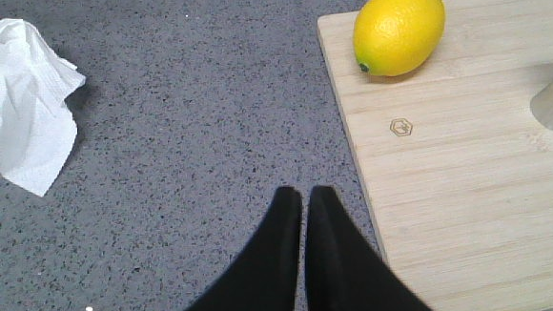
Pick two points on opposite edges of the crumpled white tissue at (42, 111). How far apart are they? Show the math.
Physical span ≈ 13.4 cm
Edges: (42, 38), (42, 196)
Span in the image = 196 - 38 = 158 px
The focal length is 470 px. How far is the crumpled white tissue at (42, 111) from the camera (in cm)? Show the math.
Depth = focal length * physical span / span in the image = 470 * 13.4 / 158 = 39.9 cm
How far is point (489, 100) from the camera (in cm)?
38.1
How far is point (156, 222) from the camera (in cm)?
33.6
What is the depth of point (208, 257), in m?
0.32
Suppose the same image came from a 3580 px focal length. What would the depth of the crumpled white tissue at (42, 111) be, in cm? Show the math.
Depth = focal length * physical span / span in the image = 3580 * 13.4 / 158 = 303.6 cm
